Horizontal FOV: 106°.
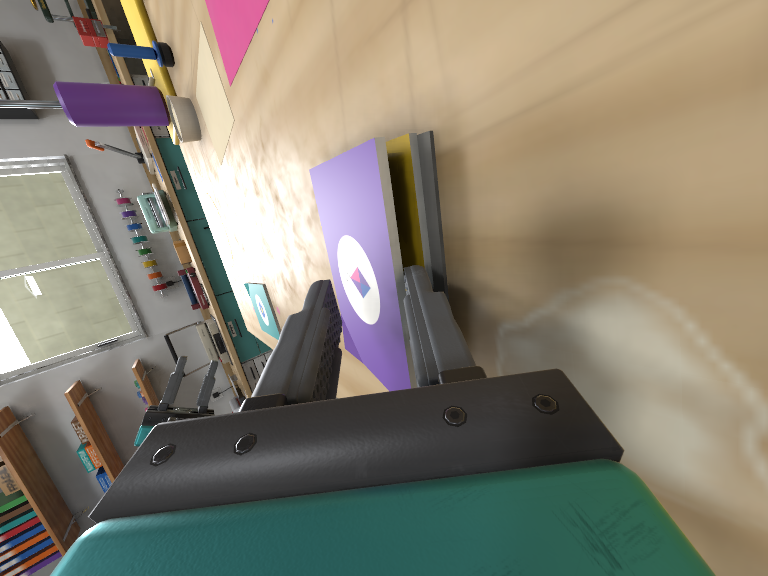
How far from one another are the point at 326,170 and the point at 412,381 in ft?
0.445

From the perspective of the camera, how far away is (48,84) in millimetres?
1701

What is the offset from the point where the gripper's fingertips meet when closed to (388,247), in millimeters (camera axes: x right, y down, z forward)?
(9, -23, -16)

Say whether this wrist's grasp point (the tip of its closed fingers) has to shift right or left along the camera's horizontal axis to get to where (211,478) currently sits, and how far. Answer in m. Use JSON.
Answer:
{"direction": "left", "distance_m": 0.026}

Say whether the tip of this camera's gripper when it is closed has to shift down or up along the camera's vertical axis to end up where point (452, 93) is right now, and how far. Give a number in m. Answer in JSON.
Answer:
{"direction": "up", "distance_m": 0.084}

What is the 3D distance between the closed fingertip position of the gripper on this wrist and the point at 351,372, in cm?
17.6

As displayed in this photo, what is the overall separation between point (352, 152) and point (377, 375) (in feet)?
0.475

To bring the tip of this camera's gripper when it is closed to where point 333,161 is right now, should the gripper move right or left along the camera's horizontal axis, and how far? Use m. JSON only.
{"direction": "left", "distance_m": 0.022}

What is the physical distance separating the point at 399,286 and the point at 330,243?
0.093m

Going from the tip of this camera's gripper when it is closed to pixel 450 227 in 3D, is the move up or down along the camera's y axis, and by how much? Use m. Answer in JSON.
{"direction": "up", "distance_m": 0.034}

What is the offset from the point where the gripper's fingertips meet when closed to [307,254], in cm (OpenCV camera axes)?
(-7.1, -3.8, 14.3)

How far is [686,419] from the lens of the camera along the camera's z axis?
0.300ft

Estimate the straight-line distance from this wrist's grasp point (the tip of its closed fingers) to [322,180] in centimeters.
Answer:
9.0

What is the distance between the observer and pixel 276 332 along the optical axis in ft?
1.678

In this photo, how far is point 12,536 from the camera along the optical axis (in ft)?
5.092

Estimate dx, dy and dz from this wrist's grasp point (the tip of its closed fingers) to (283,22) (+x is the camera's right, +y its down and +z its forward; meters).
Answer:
(-0.062, -0.185, 0.044)

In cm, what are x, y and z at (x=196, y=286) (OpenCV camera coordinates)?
(-119.5, -1.0, 185.3)

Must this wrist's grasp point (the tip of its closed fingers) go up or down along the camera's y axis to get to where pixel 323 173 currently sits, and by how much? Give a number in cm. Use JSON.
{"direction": "up", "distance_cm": 7.7}

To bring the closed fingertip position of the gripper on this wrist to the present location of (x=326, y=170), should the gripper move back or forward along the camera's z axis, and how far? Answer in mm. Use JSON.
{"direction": "forward", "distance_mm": 26}

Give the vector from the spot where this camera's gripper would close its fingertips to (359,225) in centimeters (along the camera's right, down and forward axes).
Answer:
(-0.7, -3.9, 0.6)
